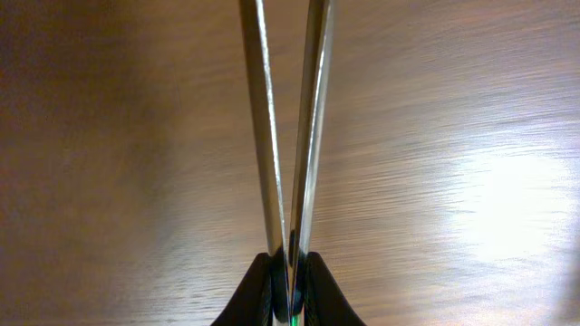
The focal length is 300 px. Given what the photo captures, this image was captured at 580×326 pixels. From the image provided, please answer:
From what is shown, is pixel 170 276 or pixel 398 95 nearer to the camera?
pixel 398 95

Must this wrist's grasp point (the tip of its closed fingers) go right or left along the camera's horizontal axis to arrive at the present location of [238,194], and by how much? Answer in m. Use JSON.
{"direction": "left", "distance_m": 0.026}

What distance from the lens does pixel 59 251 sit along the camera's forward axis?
16.4cm

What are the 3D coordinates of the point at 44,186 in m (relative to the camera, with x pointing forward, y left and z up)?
(0.147, 0.124, -0.011)

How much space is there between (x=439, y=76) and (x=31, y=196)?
0.210 meters

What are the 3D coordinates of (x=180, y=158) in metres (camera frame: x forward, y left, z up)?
(0.145, 0.054, 0.002)

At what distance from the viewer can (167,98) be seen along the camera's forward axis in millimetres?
133

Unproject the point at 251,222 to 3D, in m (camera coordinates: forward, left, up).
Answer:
(0.162, 0.022, -0.032)

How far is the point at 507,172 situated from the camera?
0.158 metres

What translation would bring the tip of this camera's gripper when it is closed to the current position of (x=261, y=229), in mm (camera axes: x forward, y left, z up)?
(69, 16, -3)

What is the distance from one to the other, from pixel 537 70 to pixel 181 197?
18.4 centimetres

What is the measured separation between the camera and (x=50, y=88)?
5.05 inches

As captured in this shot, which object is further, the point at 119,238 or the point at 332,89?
the point at 119,238

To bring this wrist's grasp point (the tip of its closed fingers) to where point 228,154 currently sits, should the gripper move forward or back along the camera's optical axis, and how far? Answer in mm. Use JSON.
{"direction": "forward", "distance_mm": 49}

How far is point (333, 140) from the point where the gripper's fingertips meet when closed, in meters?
0.070

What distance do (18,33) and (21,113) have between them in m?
0.035

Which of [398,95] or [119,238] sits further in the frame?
[119,238]

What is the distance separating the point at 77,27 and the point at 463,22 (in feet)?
0.532

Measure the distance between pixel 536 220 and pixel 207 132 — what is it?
0.641 feet

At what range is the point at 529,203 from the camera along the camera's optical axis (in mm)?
168

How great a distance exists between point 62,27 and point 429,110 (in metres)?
0.164

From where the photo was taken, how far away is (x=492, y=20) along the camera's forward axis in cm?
12.6

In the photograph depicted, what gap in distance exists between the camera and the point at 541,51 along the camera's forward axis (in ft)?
0.434

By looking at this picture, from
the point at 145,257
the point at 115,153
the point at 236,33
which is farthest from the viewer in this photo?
the point at 145,257

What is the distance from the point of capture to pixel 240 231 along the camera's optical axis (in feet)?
0.539

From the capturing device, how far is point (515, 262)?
18.7cm

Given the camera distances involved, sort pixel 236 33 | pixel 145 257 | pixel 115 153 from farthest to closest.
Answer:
pixel 145 257
pixel 115 153
pixel 236 33
